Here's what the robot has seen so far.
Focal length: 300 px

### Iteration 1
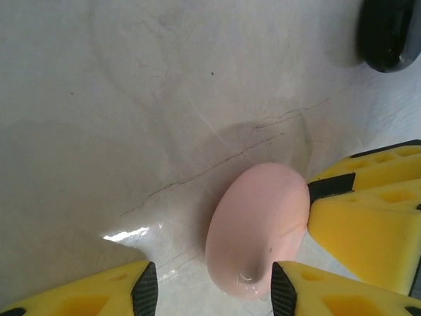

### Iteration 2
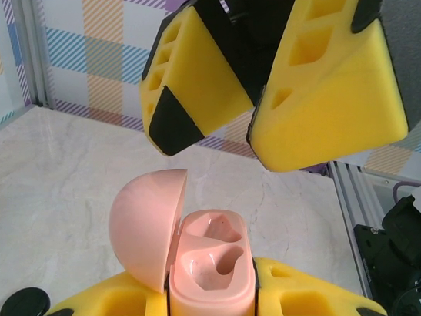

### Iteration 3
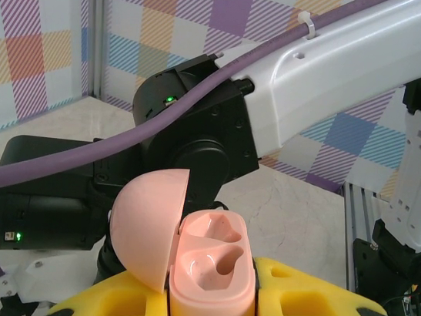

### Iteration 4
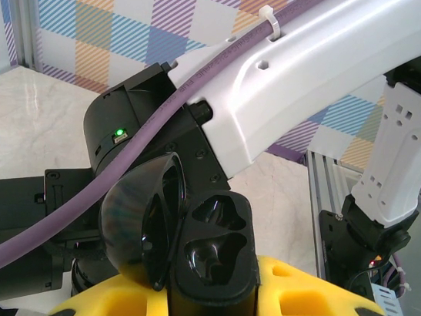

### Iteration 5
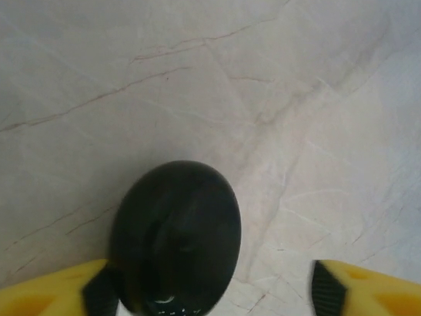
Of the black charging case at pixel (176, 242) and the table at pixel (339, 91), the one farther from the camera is the table.
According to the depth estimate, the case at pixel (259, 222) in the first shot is 9.3 cm from the camera.
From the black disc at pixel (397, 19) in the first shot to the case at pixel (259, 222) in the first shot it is 10.7 cm.
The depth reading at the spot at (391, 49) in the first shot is 13.3 cm.
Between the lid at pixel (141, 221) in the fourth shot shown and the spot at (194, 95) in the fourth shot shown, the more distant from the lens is the spot at (194, 95) in the fourth shot shown.
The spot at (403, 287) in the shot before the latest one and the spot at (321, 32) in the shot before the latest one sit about 49.8 cm from each other.
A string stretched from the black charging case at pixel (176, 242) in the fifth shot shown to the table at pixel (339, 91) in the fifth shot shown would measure 14.1 cm.
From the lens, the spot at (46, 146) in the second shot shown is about 59.4 cm away.
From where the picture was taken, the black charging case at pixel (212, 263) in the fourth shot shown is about 7.6 cm away.
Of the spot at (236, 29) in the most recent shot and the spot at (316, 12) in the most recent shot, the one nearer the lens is the spot at (236, 29) in the most recent shot.
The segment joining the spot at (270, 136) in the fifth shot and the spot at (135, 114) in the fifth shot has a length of 6.6 cm.
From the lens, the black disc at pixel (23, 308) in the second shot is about 33.7 cm away.
